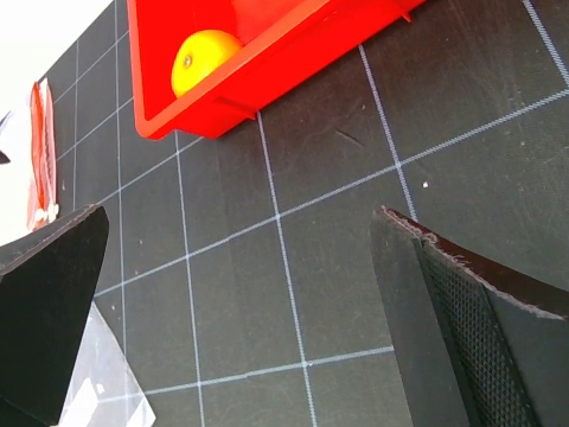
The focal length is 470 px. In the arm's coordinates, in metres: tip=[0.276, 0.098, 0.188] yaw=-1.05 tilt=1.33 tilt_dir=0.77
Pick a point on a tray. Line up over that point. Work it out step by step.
Tray: pixel (255, 83)
Spot straight below the gripper: (453, 273)
Error right in the picture ≈ -0.108 m
Error up in the picture ≈ 0.147 m
Picture right, in the arm's axes = (cos(yaw), sin(yaw)) = (cos(-1.05), sin(-1.05)) = (0.498, -0.867)
Picture up, in the arm's axes = (-sin(yaw), cos(yaw)) = (0.867, 0.498)
Move = error right * picture right + error up * picture up = -0.108 * (0.498, -0.867) + 0.147 * (0.867, 0.498) = (0.074, 0.167) m
Goal = tip + move = (0.276, 0.098) + (0.074, 0.167) = (0.350, 0.265) m
Distance to move = sqrt(0.074^2 + 0.167^2) = 0.183 m
Lined up before moving (within 0.02 m)? 0.183 >= 0.02, so no
